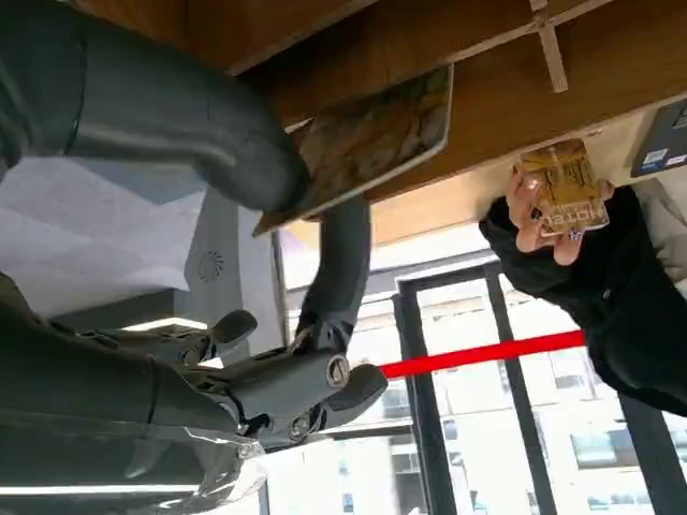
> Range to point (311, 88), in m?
0.149 m
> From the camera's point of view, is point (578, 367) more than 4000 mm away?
No
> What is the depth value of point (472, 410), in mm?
3213 mm
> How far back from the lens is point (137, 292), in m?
3.159 m
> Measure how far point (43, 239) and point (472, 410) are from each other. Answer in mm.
2806 mm
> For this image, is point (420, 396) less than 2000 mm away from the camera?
No
